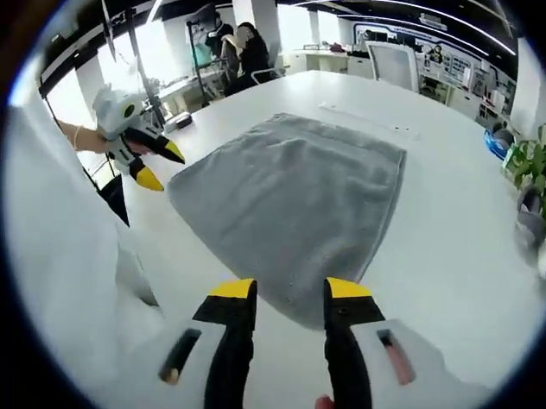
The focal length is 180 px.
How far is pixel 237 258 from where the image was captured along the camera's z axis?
0.683 feet

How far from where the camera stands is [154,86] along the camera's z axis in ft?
6.871

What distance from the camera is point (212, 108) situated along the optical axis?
24.32 inches

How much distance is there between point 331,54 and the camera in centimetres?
214.6

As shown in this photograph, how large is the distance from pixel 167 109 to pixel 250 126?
3.620 metres

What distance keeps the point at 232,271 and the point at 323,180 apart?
178 millimetres

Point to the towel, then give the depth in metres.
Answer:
(292, 213), 0.234 metres

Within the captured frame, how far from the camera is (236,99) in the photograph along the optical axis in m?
0.638

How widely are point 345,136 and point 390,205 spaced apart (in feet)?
0.618

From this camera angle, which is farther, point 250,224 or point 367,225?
point 250,224

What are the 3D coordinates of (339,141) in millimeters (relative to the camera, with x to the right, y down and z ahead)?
(128, -122, 324)

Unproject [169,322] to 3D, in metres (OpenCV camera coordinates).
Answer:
(-0.129, 0.145, 0.162)

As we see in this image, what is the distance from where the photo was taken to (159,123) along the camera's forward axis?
2.560 ft

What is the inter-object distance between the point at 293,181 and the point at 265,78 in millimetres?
2120

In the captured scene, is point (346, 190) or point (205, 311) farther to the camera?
point (346, 190)

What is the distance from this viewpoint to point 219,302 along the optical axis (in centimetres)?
8.1

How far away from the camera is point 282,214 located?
0.775ft

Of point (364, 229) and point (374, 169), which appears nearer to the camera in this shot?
point (364, 229)
